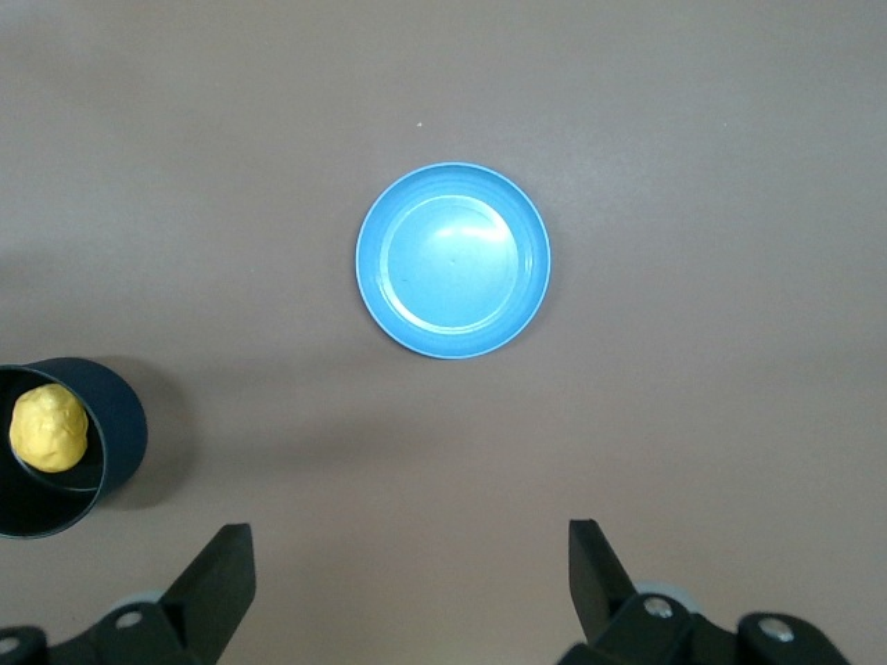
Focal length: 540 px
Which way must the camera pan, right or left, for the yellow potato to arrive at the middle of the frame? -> left
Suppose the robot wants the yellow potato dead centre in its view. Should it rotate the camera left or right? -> left
